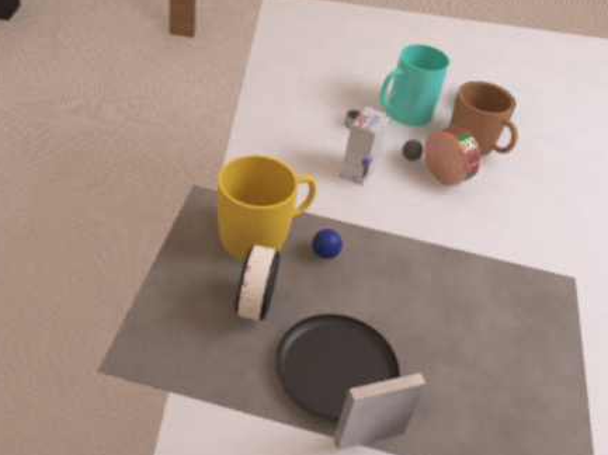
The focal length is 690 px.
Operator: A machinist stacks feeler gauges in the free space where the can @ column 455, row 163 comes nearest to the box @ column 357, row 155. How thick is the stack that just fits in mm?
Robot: approximately 69 mm
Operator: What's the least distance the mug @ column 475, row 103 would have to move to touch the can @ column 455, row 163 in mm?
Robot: approximately 46 mm
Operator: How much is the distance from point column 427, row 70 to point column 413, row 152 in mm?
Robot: approximately 131 mm
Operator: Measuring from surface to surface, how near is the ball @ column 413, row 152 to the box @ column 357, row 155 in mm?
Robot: approximately 48 mm
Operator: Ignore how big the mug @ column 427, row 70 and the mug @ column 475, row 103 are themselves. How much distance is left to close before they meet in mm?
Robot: approximately 31 mm
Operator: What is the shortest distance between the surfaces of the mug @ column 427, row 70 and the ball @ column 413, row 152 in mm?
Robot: approximately 69 mm
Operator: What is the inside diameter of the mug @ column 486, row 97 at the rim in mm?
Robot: approximately 79 mm
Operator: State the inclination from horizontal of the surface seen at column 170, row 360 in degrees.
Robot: approximately 0 degrees
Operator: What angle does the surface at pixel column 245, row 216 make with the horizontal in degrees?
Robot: approximately 89 degrees
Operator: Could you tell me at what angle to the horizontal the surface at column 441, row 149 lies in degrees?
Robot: approximately 90 degrees
